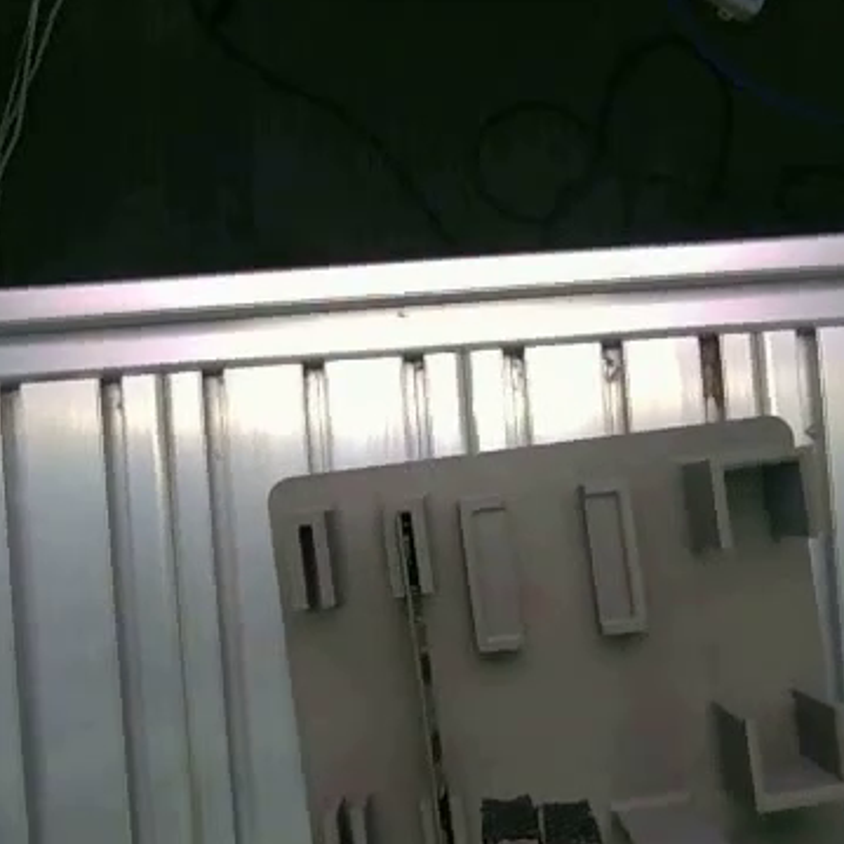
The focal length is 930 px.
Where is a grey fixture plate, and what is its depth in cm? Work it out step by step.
Pixel: (617, 584)
Endpoints: (299, 720), (825, 667)
Size in the image = sqrt((825 - 299)**2 + (720 - 667)**2) = 529 px
Real size ~ 20.7 cm
Depth = focal length * real size / size in the image = 930 * 20.7 / 529 = 36.4 cm
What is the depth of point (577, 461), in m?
0.364
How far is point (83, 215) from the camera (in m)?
1.198
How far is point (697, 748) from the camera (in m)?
0.363
